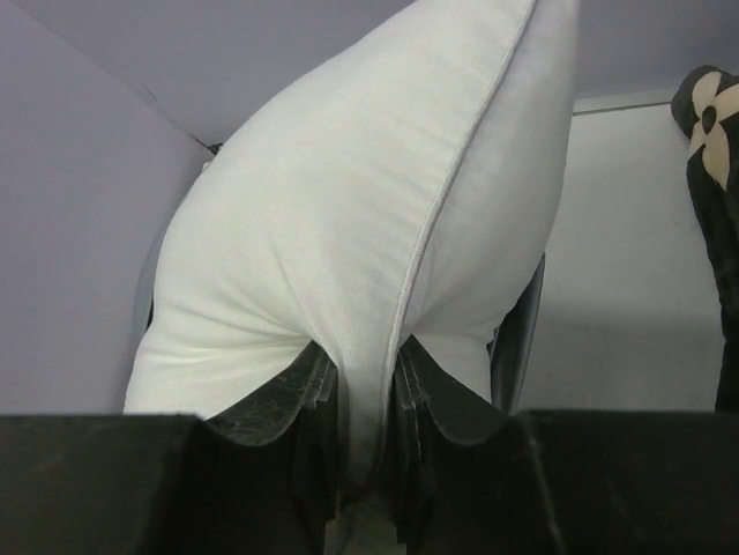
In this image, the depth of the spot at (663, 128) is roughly 561 millimetres.
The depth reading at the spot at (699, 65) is 552 millimetres.
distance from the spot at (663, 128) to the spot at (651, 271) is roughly 190 millimetres
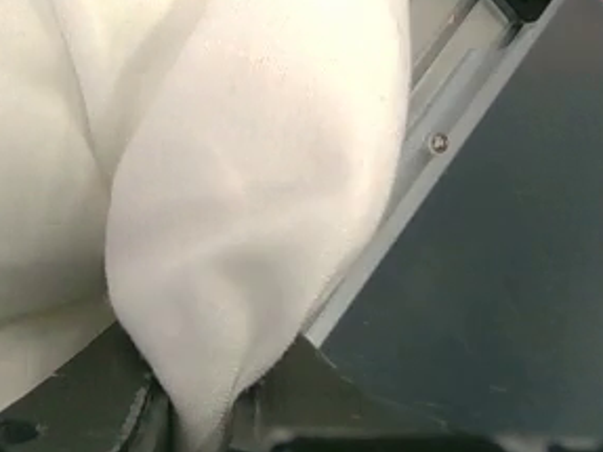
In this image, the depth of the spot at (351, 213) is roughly 103 millimetres.
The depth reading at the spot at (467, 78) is 426 millimetres.
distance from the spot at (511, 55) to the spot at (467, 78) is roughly 32 millimetres
